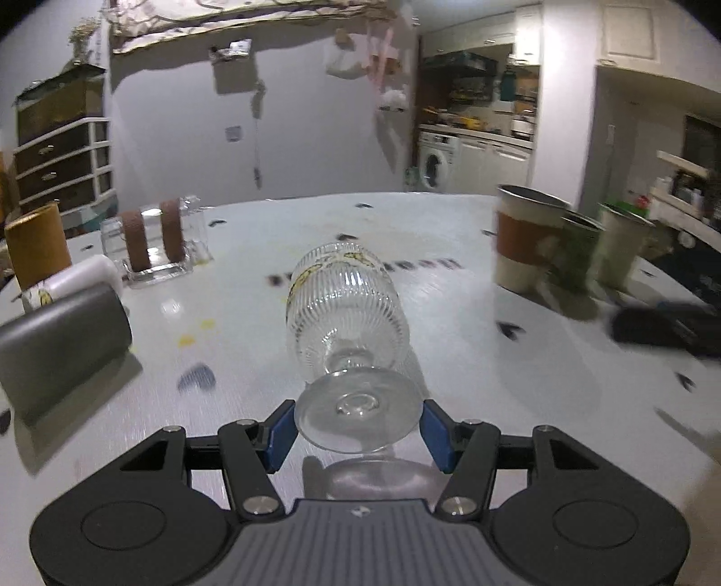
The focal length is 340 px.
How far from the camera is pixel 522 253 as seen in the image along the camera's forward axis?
0.304 metres

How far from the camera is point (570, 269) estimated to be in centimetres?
34.0

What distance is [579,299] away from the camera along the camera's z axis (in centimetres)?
33.1

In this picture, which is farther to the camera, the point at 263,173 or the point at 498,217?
the point at 263,173

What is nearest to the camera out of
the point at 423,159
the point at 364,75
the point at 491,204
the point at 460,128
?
the point at 491,204

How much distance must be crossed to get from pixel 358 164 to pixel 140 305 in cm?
111.2

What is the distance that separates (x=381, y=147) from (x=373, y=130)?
77 mm

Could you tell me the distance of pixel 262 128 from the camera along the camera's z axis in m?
1.009

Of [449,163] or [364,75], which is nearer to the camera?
[364,75]

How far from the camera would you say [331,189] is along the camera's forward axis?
121.8 cm

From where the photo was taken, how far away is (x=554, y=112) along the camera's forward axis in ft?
4.769

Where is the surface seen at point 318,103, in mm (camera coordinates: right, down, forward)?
(-149, -804, 1013)

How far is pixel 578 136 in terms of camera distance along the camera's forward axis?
1.353 m

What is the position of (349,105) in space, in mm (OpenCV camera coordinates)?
(-41, -815, 1044)

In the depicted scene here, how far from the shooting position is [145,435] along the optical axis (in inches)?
6.58

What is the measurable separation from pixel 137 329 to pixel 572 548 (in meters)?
0.321

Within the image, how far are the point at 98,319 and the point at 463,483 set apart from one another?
245 millimetres

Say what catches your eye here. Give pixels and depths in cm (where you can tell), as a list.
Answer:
- white bench (473,343): 25.8 cm
- ribbed glass cup (344,307)
